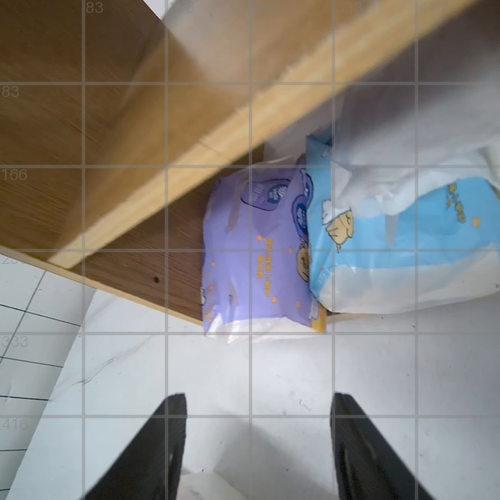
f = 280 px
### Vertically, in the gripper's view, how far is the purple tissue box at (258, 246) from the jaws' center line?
0.1 cm up.

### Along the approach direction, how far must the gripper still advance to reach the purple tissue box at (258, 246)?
~11.6 cm.

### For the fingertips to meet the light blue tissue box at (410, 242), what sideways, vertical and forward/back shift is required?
7.2 cm to the right / 3.0 cm up / 6.2 cm forward.

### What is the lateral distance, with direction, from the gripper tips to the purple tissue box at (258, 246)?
0.3 cm to the left.

